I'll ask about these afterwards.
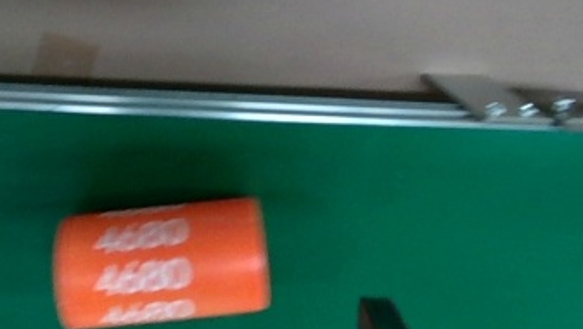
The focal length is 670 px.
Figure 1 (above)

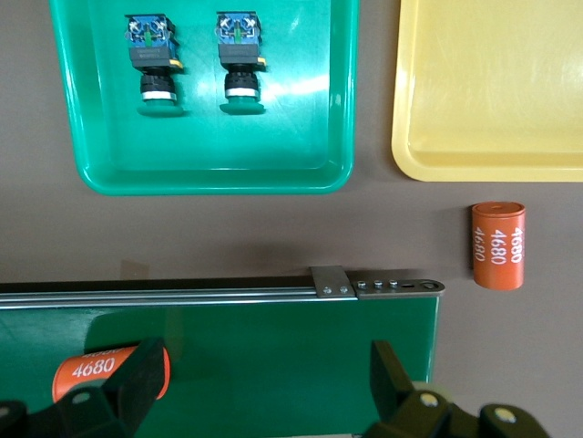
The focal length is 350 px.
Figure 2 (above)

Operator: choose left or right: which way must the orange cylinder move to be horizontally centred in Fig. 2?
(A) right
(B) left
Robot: B
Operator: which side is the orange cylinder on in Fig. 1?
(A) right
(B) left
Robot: B
